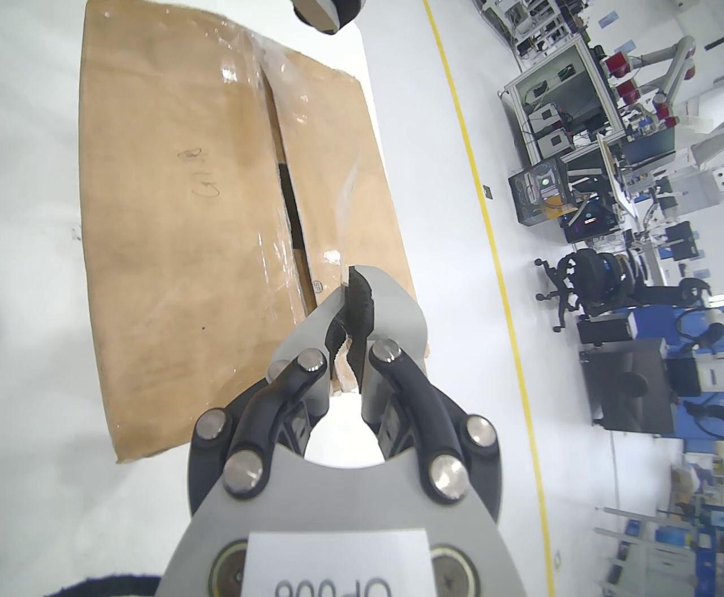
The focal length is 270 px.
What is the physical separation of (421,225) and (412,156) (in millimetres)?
468

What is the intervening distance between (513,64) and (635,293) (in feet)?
11.66

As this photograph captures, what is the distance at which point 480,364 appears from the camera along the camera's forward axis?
1.65 m

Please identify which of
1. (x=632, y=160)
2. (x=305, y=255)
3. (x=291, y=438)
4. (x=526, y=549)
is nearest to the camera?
(x=291, y=438)

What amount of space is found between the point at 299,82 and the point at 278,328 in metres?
0.23

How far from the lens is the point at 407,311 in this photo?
3.90 inches

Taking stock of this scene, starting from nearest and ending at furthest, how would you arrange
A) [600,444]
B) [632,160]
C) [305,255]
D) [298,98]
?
[305,255]
[298,98]
[632,160]
[600,444]

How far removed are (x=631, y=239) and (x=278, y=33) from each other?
4941 mm

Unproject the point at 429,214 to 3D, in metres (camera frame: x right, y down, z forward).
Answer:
(0.485, -0.457, 1.661)

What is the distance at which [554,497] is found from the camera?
187.8 cm

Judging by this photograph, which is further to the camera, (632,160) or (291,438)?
(632,160)

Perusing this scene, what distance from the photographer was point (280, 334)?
0.19m

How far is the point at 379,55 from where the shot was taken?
1.71m

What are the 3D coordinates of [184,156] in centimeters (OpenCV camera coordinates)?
(-11.2, -8.9, 17.8)

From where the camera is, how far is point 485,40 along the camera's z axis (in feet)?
10.15

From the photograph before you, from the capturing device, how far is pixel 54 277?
0.24m

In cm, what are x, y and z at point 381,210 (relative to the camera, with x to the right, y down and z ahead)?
(3.1, -7.9, 27.4)

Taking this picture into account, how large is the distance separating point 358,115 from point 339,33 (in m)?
0.46

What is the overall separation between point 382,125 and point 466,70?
5.858 ft

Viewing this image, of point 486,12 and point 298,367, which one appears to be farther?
point 486,12

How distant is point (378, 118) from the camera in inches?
61.79

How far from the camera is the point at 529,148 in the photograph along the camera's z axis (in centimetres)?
270.3

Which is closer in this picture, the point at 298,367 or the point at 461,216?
the point at 298,367
